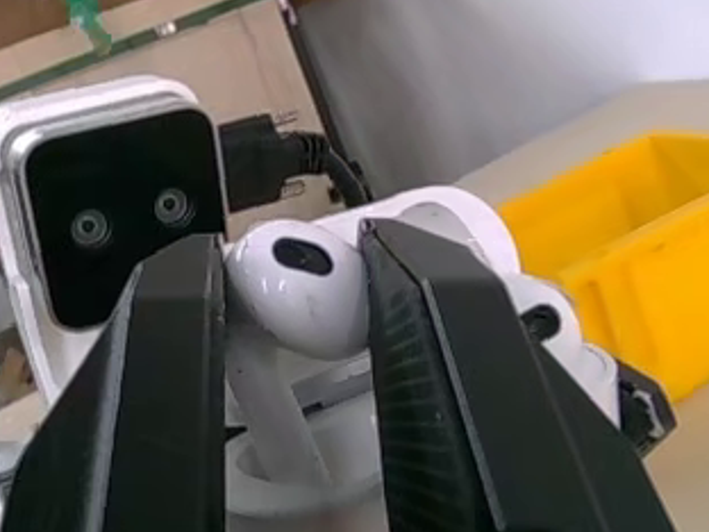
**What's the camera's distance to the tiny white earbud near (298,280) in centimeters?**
9.7 centimeters

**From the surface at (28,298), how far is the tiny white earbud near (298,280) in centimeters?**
10.0 centimeters

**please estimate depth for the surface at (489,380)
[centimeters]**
6.9 centimeters

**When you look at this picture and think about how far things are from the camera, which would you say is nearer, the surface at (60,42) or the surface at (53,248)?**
the surface at (53,248)

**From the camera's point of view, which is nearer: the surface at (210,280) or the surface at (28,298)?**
the surface at (210,280)

